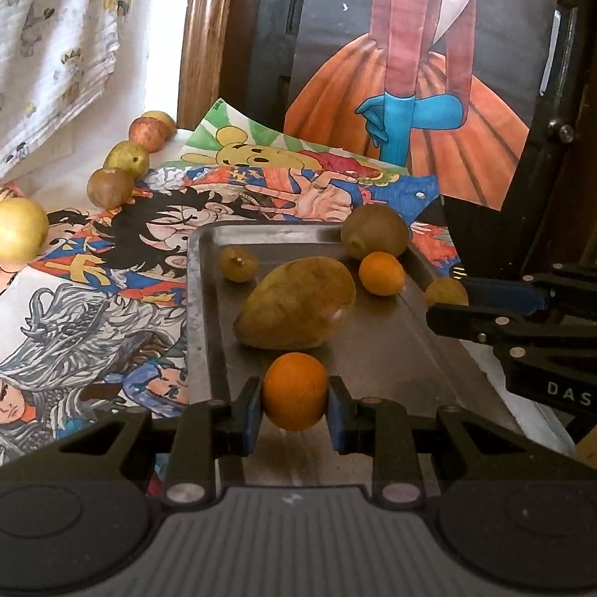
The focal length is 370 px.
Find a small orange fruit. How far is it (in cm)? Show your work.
Location: (294, 392)
Opposite edges: (294, 352), (294, 431)
Apparent span = 431 - 352 = 79 px
Real span ≈ 3.1 cm
Depth = focal length · real span / apparent span = 370 · 3.1 / 79 = 14.5 cm
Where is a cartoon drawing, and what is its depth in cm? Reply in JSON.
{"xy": [398, 102], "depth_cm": 72.3}
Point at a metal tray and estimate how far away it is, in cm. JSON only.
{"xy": [388, 354], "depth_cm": 22.6}
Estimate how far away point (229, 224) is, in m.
0.32
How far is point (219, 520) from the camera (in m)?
0.05
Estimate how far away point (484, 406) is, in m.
0.20
